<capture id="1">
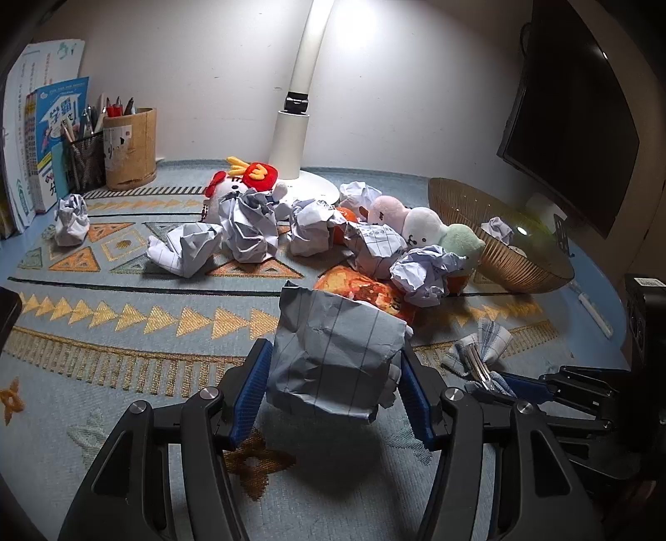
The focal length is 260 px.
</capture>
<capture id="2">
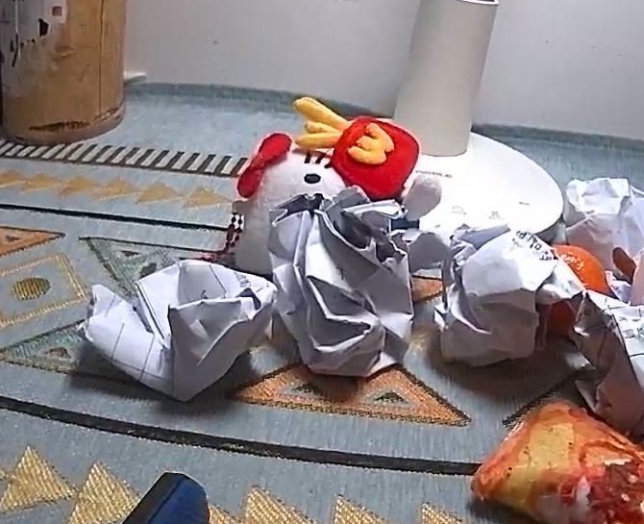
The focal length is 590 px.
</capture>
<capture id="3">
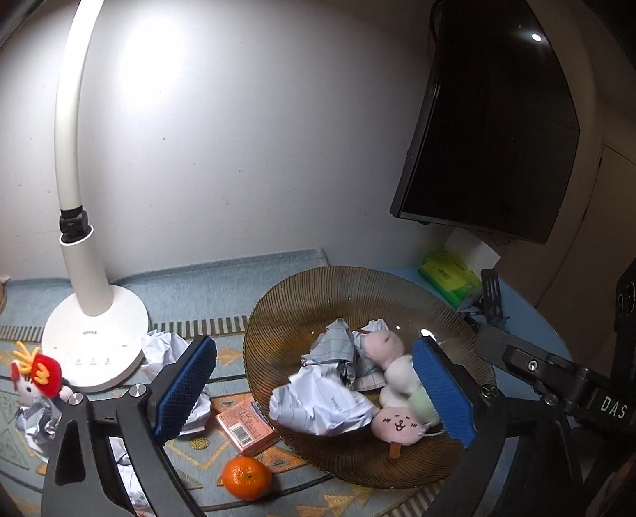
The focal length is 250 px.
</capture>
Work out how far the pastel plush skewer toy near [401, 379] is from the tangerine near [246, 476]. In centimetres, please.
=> about 16 cm
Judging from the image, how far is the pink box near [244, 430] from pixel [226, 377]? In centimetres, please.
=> about 7 cm
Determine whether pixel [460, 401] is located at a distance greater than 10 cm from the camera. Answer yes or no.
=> no
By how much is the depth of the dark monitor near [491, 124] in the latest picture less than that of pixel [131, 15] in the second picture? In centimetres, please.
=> 15 cm
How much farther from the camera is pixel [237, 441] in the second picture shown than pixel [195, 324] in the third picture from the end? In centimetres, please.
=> 3 cm
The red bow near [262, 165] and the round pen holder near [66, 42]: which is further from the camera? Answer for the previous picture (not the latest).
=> the round pen holder
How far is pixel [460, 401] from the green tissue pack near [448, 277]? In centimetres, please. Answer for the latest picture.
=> about 45 cm
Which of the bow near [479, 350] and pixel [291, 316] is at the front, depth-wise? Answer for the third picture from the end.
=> pixel [291, 316]
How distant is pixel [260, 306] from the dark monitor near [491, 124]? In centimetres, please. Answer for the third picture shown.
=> about 39 cm
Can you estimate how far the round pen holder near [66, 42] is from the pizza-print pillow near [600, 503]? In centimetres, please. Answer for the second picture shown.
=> about 38 cm
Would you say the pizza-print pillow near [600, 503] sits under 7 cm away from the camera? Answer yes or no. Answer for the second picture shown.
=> no
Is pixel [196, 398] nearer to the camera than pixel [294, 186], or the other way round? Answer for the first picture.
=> pixel [196, 398]
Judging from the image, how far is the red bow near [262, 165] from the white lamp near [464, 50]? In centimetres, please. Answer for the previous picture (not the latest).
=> about 15 cm
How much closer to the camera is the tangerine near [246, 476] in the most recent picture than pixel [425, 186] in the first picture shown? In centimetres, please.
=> 35 cm
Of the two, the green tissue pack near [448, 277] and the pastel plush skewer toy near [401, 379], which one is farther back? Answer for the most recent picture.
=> the green tissue pack
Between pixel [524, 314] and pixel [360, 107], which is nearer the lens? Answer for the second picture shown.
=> pixel [524, 314]
